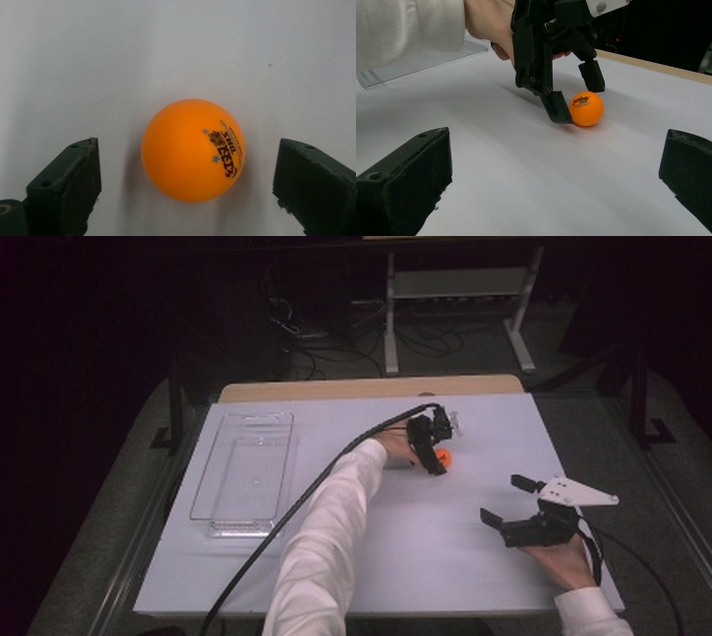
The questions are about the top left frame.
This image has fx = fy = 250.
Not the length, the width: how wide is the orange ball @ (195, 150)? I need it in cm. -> Best guess: 3.7cm.
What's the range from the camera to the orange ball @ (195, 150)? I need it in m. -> The camera is 0.082m from the orange ball @ (195, 150).
